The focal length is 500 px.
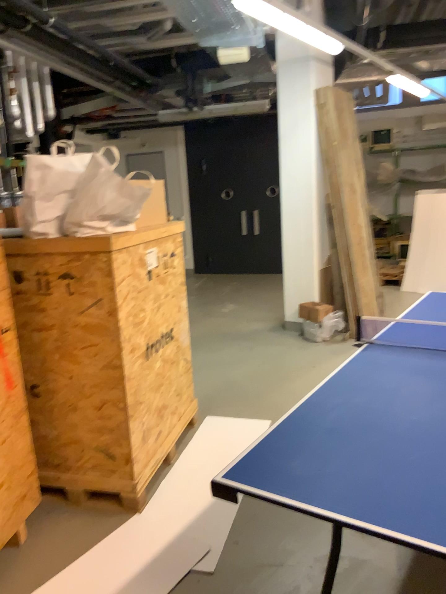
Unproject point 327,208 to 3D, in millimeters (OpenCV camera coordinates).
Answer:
(1052, -814, 4934)

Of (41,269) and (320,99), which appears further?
(320,99)

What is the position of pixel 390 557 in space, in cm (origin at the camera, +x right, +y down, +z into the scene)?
(69, 110, 205)

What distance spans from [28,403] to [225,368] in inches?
85.3

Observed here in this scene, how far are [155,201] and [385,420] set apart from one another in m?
1.76

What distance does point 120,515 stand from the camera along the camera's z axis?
2451 millimetres

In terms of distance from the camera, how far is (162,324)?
290 cm

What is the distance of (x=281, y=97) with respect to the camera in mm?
4977

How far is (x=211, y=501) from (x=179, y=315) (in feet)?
3.67

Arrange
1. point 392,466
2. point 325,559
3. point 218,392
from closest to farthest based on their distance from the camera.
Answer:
point 392,466
point 325,559
point 218,392

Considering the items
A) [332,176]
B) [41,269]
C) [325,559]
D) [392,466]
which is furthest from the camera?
[332,176]

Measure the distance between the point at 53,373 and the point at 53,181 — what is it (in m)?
0.92

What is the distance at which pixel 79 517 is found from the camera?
2.46 m

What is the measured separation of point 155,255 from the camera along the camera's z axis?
2.83m

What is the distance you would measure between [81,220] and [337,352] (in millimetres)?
3027

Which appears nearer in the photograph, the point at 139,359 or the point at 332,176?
the point at 139,359

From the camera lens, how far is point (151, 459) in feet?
9.05

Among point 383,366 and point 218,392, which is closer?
point 383,366

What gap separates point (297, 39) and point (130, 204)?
91.5 inches

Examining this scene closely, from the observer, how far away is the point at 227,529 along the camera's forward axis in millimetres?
2275

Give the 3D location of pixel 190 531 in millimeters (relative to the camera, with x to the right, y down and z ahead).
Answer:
(-146, 1115, 2289)

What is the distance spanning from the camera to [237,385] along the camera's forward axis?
4.04 m

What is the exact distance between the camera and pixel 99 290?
2.29 meters
